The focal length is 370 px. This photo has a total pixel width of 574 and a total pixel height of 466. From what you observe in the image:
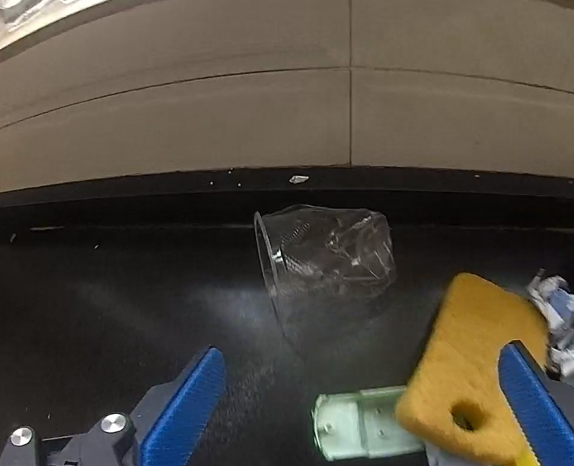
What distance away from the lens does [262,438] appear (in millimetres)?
186

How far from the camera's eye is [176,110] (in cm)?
19.5

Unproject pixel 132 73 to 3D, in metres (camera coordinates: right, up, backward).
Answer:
(-0.086, 0.084, -0.172)

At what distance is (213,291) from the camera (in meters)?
0.239

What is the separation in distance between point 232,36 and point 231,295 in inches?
6.08

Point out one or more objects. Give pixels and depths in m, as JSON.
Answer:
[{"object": "black counter", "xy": [75, 313], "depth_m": 0.248}]

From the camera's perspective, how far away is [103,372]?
22.1 centimetres

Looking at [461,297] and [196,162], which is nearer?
[461,297]

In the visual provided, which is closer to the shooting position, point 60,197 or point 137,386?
point 137,386

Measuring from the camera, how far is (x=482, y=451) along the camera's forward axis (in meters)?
0.120

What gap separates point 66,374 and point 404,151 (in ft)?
0.919

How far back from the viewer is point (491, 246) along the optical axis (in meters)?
0.223

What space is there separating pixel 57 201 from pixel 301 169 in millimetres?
203

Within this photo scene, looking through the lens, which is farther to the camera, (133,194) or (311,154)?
(133,194)

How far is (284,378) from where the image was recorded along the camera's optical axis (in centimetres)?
20.3

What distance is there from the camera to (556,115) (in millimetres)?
156

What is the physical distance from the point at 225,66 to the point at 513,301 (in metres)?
0.196

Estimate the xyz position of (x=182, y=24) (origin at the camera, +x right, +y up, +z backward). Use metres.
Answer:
(-0.053, 0.096, -0.147)
